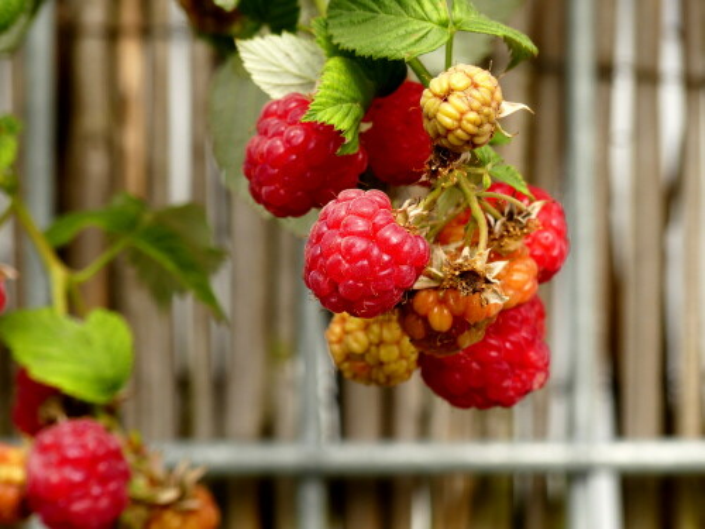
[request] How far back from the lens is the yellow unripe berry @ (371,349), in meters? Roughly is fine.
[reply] 0.26 meters
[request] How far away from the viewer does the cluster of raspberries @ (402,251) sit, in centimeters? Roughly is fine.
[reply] 23 centimeters
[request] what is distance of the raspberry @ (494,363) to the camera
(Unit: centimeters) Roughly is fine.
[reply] 26 centimeters
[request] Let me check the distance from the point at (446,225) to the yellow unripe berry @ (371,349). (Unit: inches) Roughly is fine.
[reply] 1 inch
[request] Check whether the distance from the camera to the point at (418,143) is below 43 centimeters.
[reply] yes
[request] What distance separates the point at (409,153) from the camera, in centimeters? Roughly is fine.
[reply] 25 centimeters
